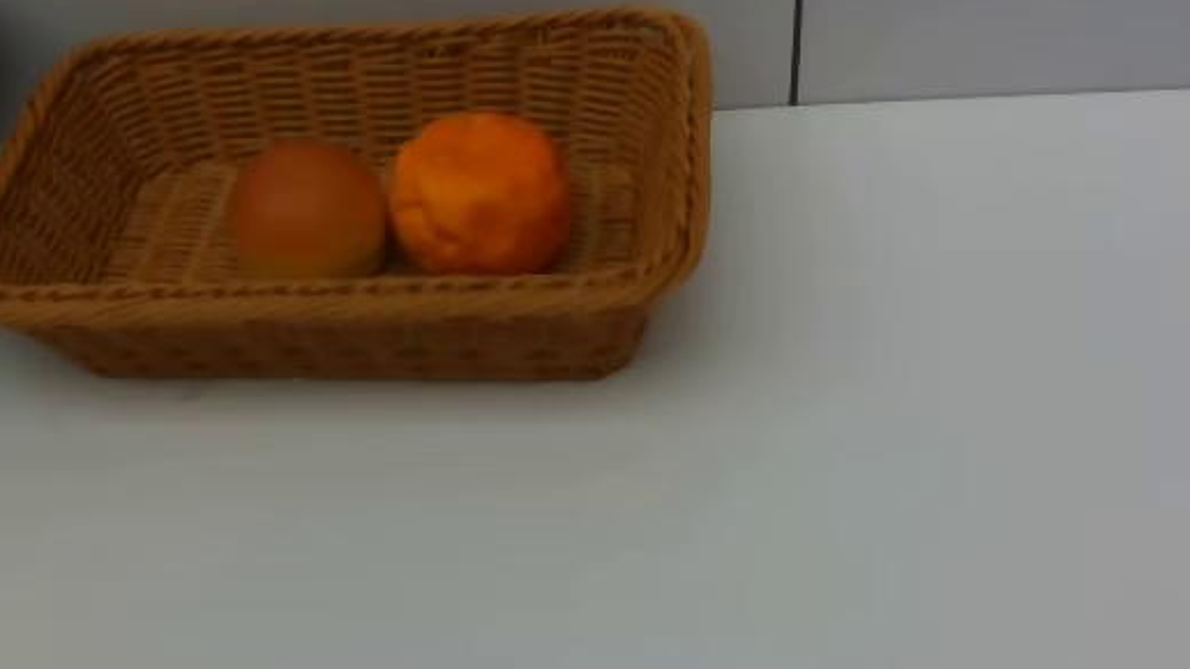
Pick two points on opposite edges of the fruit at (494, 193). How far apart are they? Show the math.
True size ≈ 7.2 cm
Endpoints: (390, 193), (570, 193)
Apparent size = 570 − 390 = 180 px
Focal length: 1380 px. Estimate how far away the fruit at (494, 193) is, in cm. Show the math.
Depth = focal length × true size ÷ apparent size = 1380 × 7.2 ÷ 180 = 55.2 cm
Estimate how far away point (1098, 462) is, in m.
0.50
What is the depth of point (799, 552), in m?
0.48
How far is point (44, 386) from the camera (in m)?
0.58
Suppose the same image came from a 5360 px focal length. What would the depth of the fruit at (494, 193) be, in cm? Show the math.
Depth = focal length × true size ÷ apparent size = 5360 × 7.2 ÷ 180 = 214.4 cm
